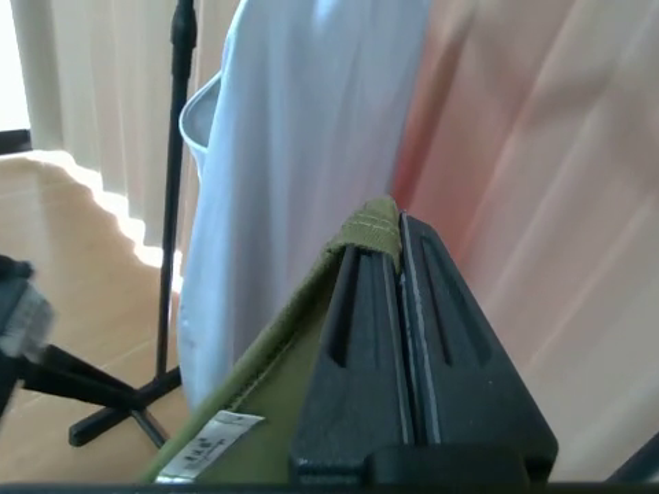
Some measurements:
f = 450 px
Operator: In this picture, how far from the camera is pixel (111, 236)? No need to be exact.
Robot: 128 cm
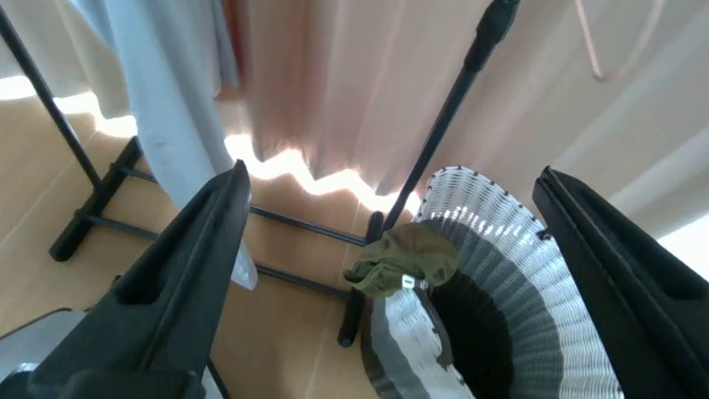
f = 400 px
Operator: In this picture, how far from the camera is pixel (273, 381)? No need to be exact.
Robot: 87 cm
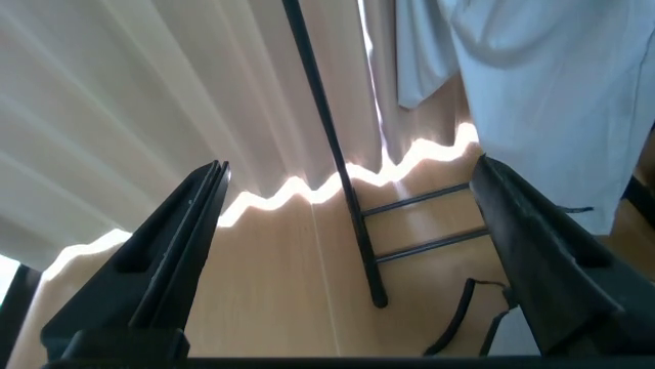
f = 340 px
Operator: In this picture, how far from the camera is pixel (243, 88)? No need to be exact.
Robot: 72 cm
